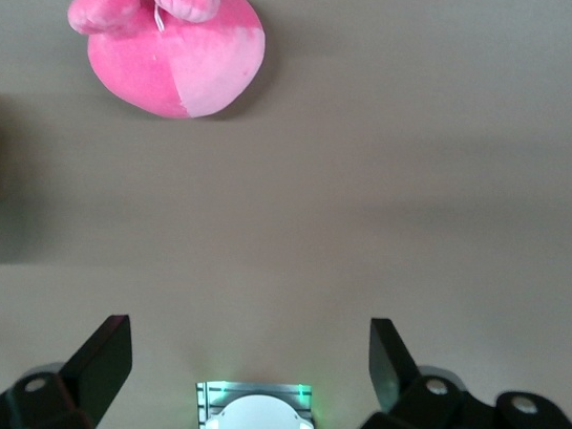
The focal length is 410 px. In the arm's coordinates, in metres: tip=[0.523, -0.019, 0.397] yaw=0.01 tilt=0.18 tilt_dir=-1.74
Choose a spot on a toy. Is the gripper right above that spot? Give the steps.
Toy: at (174, 42)
Where the gripper would land: (280, 136)
Offset right in the picture ≈ -0.090 m
Offset up in the picture ≈ 0.117 m
Picture right, in the arm's axes = (cos(yaw), sin(yaw)) = (cos(0.01), sin(0.01)) = (1.000, 0.010)
Picture up, in the arm's axes = (-sin(yaw), cos(yaw)) = (-0.010, 1.000)
Move = offset right * picture right + offset up * picture up = -0.090 * (1.000, 0.010) + 0.117 * (-0.010, 1.000) = (-0.091, 0.116) m
Goal = tip + move = (0.523, -0.019) + (-0.091, 0.116) = (0.432, 0.097) m
Length of the move = sqrt((-0.091)^2 + 0.116^2) = 0.147 m
Lined up (within 0.02 m)? 0.147 >= 0.02, so no
